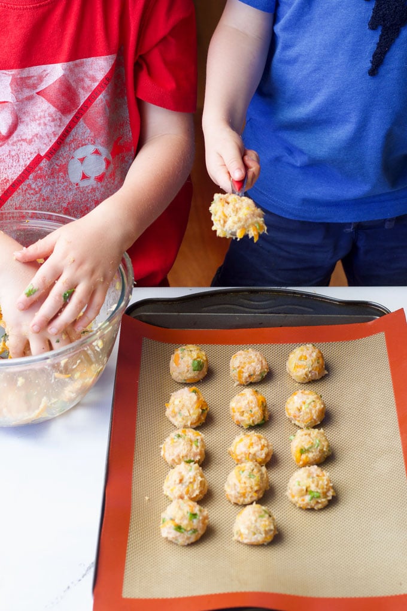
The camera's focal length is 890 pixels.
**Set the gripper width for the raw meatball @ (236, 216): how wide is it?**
2.0 inches

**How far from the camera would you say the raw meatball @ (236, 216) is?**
28.5 inches

